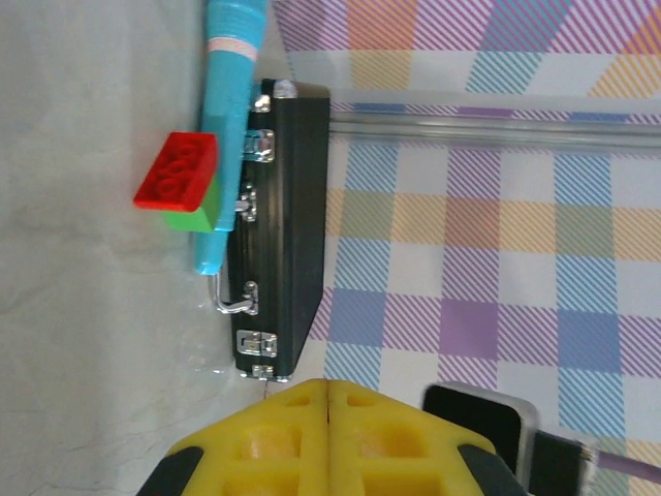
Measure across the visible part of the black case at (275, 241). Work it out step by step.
Actual size ~ 28.8 cm
Edges: (270, 379), (282, 81)
Size in the image = sqrt((282 - 270)**2 + (379 - 81)**2) = 298 px
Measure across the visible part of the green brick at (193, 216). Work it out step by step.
Actual size ~ 3.7 cm
Edges: (175, 229), (218, 200)
Size in the image = sqrt((218 - 175)**2 + (229 - 200)**2) = 52 px
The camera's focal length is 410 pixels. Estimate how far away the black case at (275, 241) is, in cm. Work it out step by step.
Depth = focal length * actual size / size in the image = 410 * 28.8 / 298 = 39.6 cm
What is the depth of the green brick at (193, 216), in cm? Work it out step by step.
Depth = focal length * actual size / size in the image = 410 * 3.7 / 52 = 29.2 cm
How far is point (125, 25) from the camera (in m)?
0.22
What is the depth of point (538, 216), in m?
0.67
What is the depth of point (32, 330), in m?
0.18
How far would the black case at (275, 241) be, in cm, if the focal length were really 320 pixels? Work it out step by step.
Depth = focal length * actual size / size in the image = 320 * 28.8 / 298 = 30.9 cm
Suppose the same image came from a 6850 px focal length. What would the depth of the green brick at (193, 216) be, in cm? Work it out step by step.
Depth = focal length * actual size / size in the image = 6850 * 3.7 / 52 = 487.4 cm
